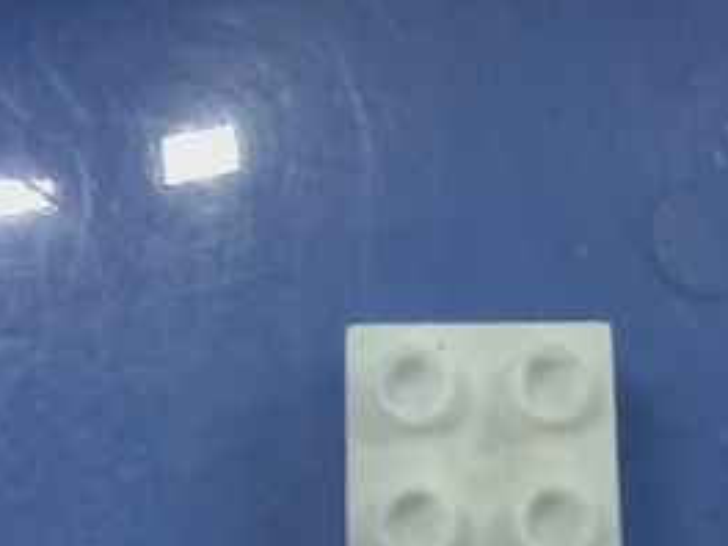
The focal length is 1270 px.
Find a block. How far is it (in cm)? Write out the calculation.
Pixel: (483, 489)
Edge pixels: (348, 459), (616, 459)
Size in pixels = 616 - 348 = 268 px
True size ~ 3.1 cm
Depth = focal length * true size / size in pixels = 1270 * 3.1 / 268 = 14.7 cm
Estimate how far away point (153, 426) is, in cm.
16.8
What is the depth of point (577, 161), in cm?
17.4
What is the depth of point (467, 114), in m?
0.175
